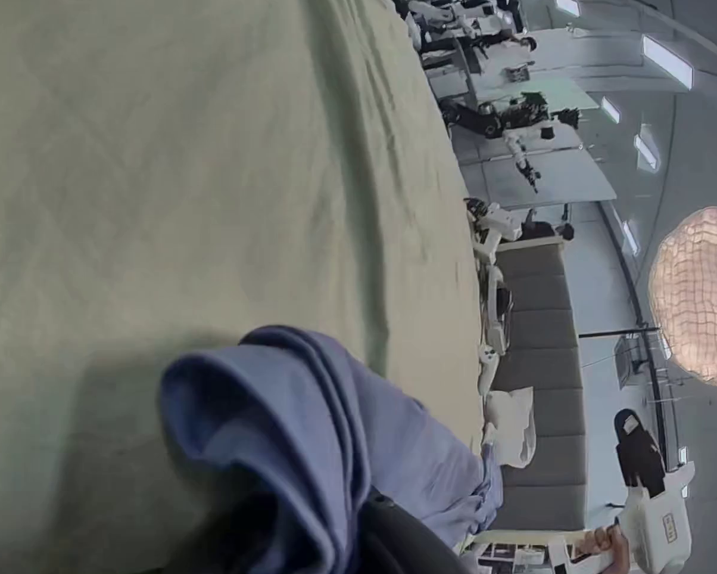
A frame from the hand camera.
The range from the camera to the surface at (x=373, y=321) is 23.7 cm.
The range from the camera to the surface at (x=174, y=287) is 9.5 cm.
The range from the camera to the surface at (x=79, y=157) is 6.8 cm.
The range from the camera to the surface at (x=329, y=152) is 21.3 cm.
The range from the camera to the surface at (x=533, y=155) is 321.8 cm.
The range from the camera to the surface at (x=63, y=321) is 6.1 cm.
